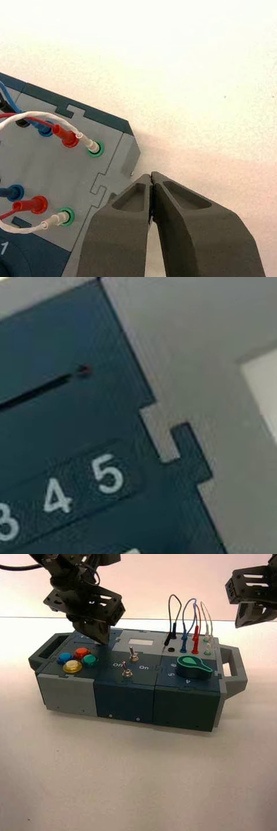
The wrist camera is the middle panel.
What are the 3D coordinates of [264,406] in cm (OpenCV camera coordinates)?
(3.4, -0.2, 15.6)

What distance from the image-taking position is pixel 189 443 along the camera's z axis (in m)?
0.15

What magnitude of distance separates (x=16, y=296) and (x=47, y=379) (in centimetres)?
2.4

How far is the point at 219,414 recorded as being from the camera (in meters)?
0.15

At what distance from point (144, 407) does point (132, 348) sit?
0.053 feet

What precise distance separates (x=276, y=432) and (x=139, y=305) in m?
0.05

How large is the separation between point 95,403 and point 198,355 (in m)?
0.03

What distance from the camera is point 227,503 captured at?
5.95 inches

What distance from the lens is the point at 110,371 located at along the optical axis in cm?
15.6

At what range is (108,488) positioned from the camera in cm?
15.0

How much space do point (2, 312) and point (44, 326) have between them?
1.2 centimetres

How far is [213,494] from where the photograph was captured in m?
0.15

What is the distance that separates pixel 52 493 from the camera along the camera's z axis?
5.90 inches

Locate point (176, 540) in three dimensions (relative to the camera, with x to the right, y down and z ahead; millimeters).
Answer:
(10, 33, 149)

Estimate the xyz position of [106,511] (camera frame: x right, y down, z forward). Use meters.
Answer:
(-0.008, 0.025, 0.150)

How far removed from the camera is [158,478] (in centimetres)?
15.2

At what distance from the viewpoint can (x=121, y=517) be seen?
14.9 cm

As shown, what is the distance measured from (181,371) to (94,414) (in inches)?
1.02
